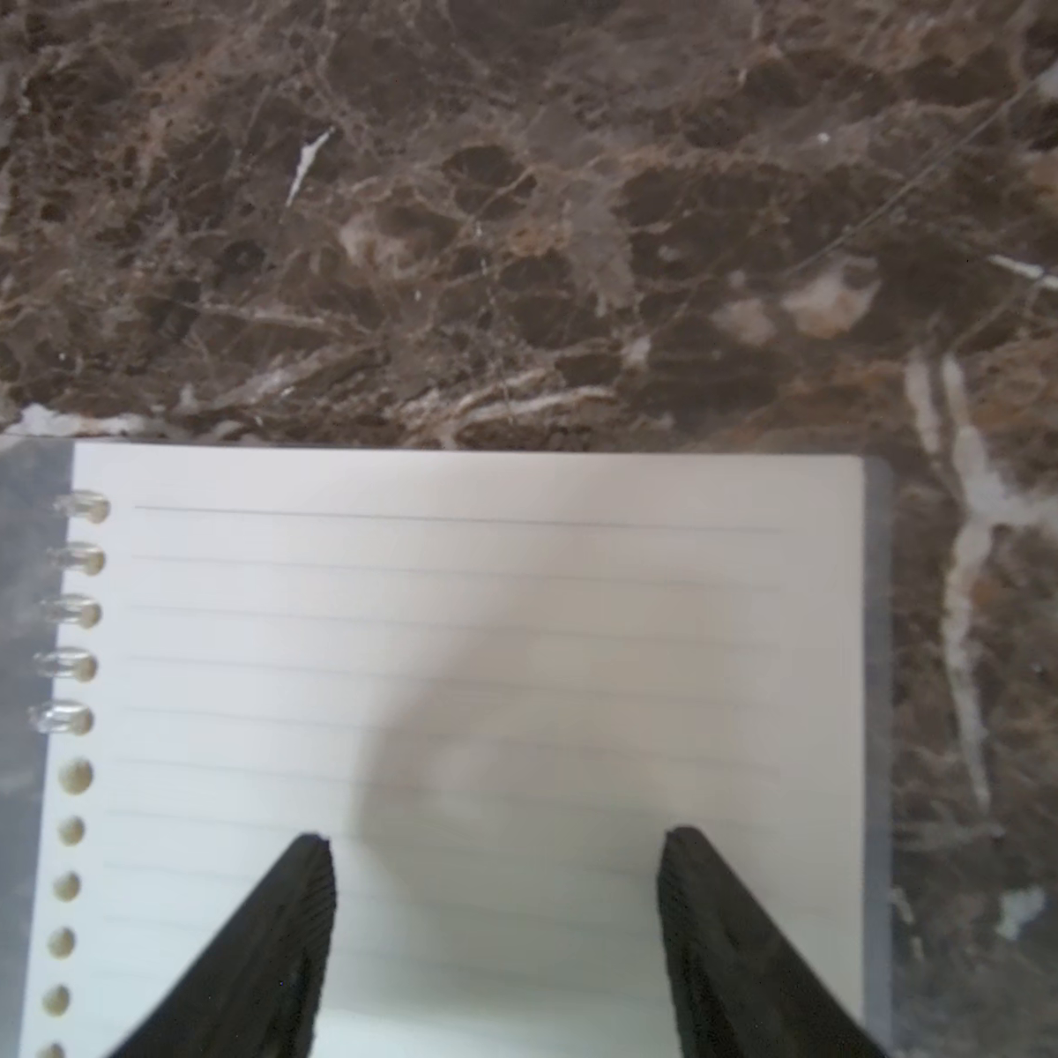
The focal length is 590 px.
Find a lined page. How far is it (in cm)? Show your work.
Pixel: (477, 663)
Endpoints: (50, 749), (864, 765)
Size in the image = √((864 − 50)² + (765 − 749)²) = 814 px
Actual size ≈ 15.9 cm
Depth = focal length × actual size / size in the image = 590 × 15.9 / 814 = 11.5 cm
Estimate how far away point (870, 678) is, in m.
0.100
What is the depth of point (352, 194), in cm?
12.6
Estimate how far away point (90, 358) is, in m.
0.135
